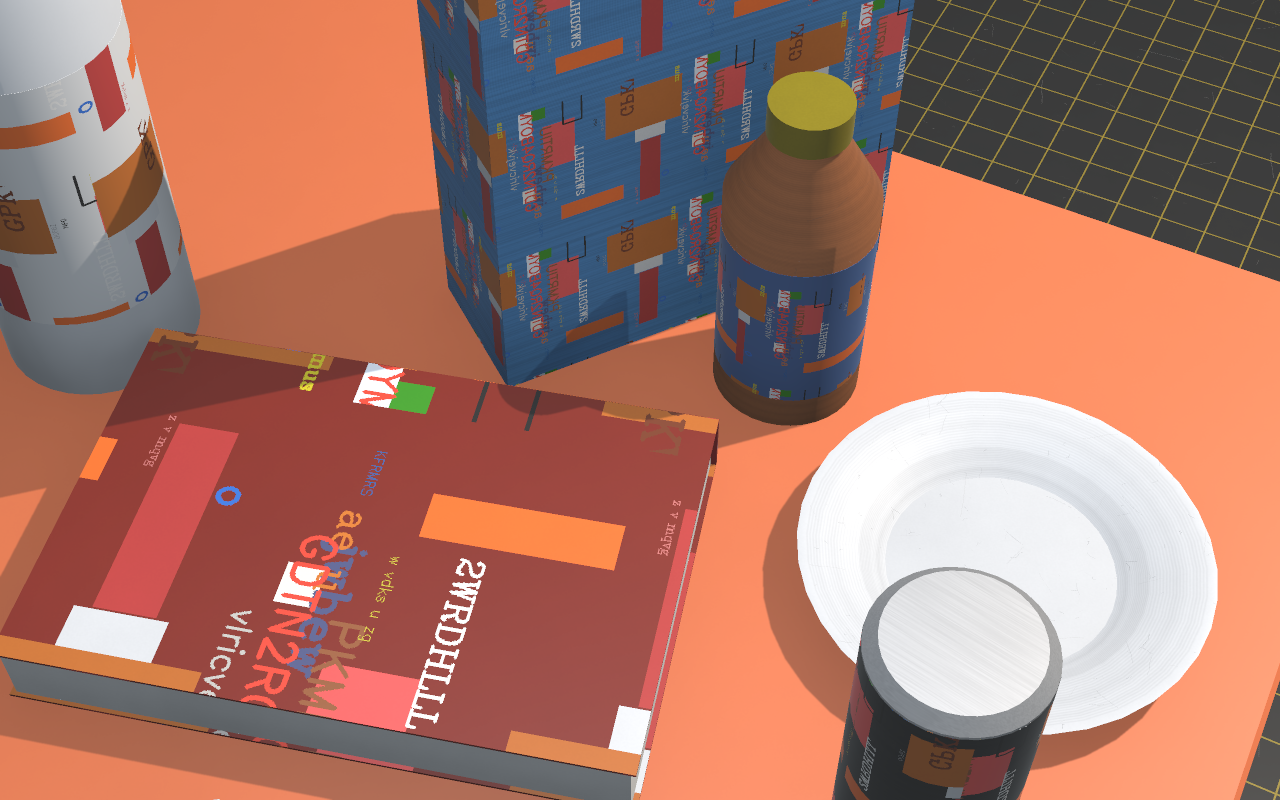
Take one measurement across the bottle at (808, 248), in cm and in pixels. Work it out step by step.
Actual size ≈ 5.5 cm
Edges: (719, 243), (875, 253)
Size in pixels = √((875 - 719)² + (253 - 243)²) = 156 px
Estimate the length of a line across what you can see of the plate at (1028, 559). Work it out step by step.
Actual size ≈ 14.7 cm
Edges: (812, 479), (1211, 627)
Size in pixels = √((1211 - 812)² + (627 - 479)²) = 426 px
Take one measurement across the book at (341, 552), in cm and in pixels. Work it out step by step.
Actual size ≈ 22.0 cm
Edges: (67, 500), (680, 618)
Size in pixels = √((680 - 67)² + (618 - 500)²) = 624 px
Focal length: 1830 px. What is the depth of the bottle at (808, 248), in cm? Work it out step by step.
Depth = focal length · actual size / size in pixels = 1830 · 5.5 / 156 = 64.5 cm
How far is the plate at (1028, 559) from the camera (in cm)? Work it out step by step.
Depth = focal length · actual size / size in pixels = 1830 · 14.7 / 426 = 63.1 cm
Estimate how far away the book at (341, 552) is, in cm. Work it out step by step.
Depth = focal length · actual size / size in pixels = 1830 · 22.0 / 624 = 64.5 cm
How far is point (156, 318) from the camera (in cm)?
69.7
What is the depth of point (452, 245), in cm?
71.3
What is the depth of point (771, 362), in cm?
67.4
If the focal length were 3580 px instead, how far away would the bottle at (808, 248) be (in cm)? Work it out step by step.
Depth = focal length · actual size / size in pixels = 3580 · 5.5 / 156 = 126.2 cm
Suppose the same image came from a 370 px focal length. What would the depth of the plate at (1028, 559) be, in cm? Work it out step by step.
Depth = focal length · actual size / size in pixels = 370 · 14.7 / 426 = 12.8 cm
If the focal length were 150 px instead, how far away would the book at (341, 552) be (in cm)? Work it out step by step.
Depth = focal length · actual size / size in pixels = 150 · 22.0 / 624 = 5.3 cm
